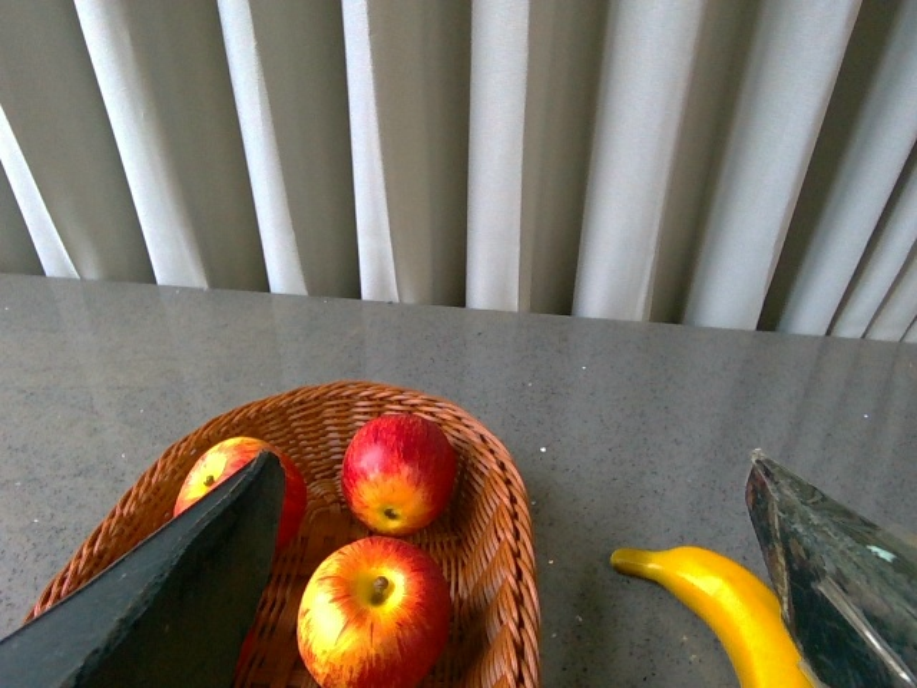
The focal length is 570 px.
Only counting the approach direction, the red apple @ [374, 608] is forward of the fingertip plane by 85 mm.
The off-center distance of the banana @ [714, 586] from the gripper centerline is 141 mm right.
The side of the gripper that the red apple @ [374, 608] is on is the left.
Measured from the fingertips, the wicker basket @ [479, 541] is 257 mm away.
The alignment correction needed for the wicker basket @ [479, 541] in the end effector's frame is 5 mm right and 200 mm down.
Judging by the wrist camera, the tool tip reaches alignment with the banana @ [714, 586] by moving down.
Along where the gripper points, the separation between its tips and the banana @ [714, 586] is 140 mm.
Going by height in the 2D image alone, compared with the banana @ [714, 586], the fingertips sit higher.
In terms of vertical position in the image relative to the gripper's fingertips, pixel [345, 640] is further down.
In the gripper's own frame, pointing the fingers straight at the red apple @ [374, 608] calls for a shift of 46 mm left and 157 mm down.
